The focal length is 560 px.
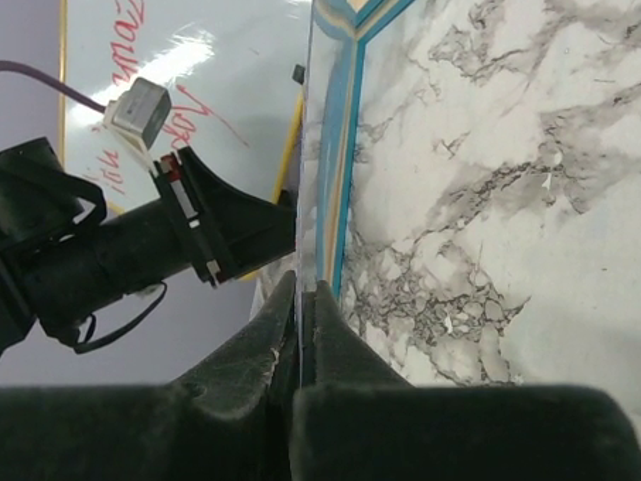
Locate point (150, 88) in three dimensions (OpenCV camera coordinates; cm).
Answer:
(-11.4, -10.2, 36.9)

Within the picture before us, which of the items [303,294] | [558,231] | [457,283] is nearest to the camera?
[303,294]

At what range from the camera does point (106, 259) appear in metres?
0.38

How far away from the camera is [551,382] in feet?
0.63

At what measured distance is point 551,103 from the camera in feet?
0.68

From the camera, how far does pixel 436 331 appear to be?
0.27 metres

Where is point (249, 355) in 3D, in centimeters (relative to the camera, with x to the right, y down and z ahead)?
(-1.2, 1.9, 9.2)

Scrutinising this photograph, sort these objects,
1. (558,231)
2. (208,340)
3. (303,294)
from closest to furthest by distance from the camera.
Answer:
(303,294) → (558,231) → (208,340)

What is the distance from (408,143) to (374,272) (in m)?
0.08

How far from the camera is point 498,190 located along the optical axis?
0.23 m

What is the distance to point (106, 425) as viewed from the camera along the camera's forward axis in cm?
3.3

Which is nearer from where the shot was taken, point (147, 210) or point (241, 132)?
point (147, 210)

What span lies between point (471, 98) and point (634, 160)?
10.6 centimetres

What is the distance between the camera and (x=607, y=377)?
168mm

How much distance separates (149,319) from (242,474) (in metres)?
0.70

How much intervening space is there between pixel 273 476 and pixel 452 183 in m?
0.23

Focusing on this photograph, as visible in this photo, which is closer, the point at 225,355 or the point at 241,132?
the point at 225,355

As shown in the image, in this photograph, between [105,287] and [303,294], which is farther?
[105,287]

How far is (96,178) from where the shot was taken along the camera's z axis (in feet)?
2.10

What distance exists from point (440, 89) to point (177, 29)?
31.1cm

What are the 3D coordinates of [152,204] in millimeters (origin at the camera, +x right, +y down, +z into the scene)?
(-120, -26, 397)

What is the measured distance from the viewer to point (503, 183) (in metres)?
0.23

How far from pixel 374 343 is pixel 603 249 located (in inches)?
7.20
